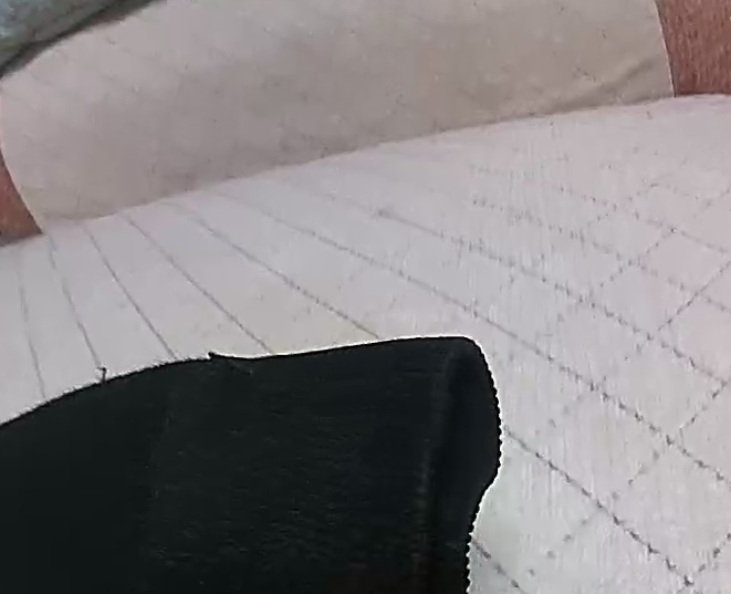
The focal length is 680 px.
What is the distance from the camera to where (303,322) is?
30.4cm

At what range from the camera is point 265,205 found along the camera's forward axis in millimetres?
454

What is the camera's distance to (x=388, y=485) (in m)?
0.093

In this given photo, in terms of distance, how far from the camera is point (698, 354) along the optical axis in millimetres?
218

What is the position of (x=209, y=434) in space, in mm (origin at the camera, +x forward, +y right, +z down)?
(109, -26, 23)

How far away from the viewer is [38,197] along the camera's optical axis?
0.657 m

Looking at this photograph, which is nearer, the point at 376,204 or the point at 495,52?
the point at 376,204

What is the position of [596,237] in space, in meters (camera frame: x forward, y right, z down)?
(0.298, 0.104, -0.032)

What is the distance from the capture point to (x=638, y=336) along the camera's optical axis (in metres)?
0.233

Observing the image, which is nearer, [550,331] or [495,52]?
[550,331]

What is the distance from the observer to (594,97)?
1.595 ft

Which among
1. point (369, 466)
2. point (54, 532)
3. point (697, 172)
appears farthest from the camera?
point (697, 172)

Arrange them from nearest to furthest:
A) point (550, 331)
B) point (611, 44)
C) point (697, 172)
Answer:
1. point (550, 331)
2. point (697, 172)
3. point (611, 44)

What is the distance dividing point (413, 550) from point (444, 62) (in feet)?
1.556

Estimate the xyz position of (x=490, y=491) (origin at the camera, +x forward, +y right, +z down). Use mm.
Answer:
(191, 37, 54)

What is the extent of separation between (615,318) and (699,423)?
6.1 cm

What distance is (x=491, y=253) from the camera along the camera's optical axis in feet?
1.012

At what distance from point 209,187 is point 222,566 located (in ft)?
1.660

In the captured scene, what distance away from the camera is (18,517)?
0.422 feet

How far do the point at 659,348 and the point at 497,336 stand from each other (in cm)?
6.1

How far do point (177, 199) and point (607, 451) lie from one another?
1.465ft

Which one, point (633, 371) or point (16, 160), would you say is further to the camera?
point (16, 160)

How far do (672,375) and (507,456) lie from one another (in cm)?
6.6
